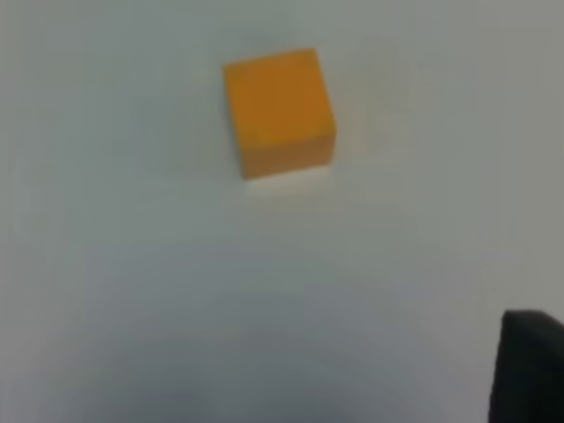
Prompt: Does the orange block have a width larger than 8.8cm? Answer yes or no.
Response: no

Prompt: Where along the depth axis is the orange block, counting from the camera?
Response: 30.8cm

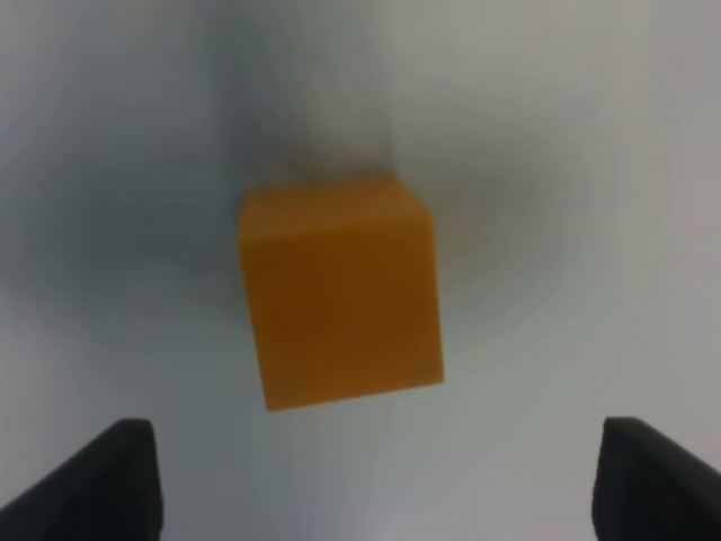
Prompt: Where along the depth axis is the orange block, counting from the camera?
Response: 13.5cm

